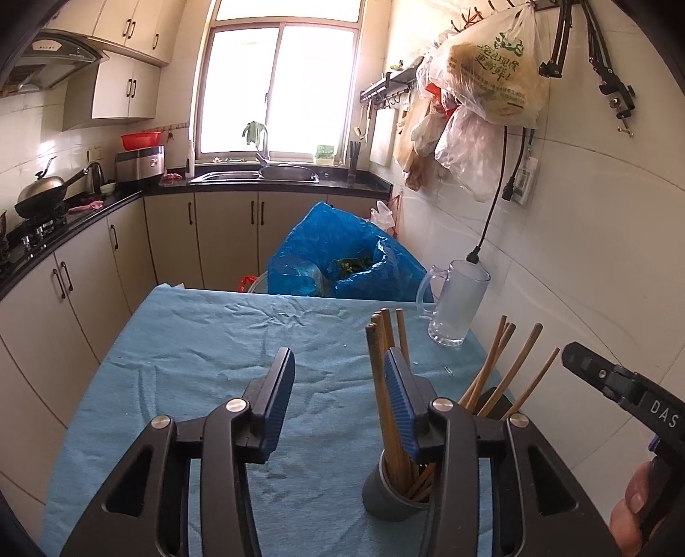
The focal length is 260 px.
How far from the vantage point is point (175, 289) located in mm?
498

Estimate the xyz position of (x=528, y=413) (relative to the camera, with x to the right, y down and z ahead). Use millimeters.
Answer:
(416, 278, 420)

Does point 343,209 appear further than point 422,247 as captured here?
Yes

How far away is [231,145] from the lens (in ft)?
5.467

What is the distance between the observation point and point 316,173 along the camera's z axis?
169.8 centimetres

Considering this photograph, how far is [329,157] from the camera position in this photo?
1772mm

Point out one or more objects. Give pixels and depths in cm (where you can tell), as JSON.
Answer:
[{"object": "blue plastic bag", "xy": [342, 256], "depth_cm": 81.8}, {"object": "blue cloth", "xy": [205, 342], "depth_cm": 39.3}, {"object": "clear glass mug", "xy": [456, 300]}, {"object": "grey cup", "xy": [387, 499], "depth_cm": 16.8}]

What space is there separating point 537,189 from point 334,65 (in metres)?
1.773

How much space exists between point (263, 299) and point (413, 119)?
91.6cm

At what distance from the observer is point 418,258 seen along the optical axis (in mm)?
1037

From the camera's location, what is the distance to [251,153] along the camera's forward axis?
5.637 ft

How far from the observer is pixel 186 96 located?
128.3 centimetres

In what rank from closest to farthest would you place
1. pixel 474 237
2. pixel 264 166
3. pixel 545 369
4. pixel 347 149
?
pixel 545 369 < pixel 474 237 < pixel 264 166 < pixel 347 149

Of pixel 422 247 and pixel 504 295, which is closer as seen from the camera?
pixel 504 295

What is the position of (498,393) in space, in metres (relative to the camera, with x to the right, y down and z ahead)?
(0.130, 0.087, 0.174)

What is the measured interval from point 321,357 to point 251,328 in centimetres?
13.6

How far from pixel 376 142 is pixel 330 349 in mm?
1474

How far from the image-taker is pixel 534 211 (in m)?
0.446
